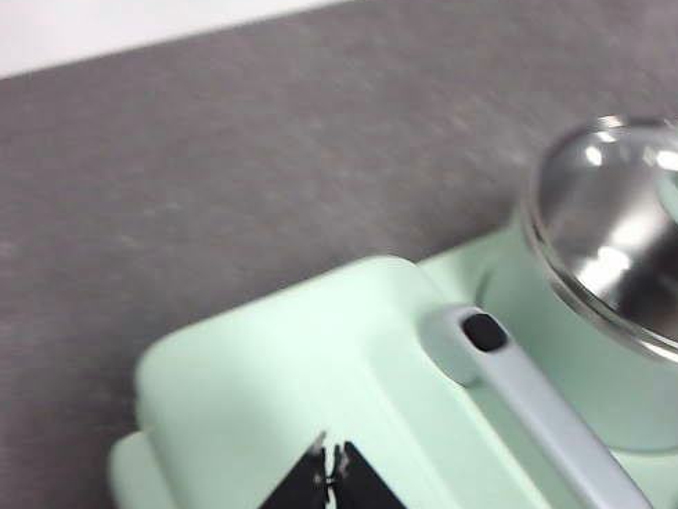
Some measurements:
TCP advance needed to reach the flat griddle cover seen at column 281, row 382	16.4 centimeters
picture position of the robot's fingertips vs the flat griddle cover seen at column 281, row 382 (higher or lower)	lower
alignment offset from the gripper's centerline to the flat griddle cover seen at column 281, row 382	2.5 centimeters to the left / 6.5 centimeters down
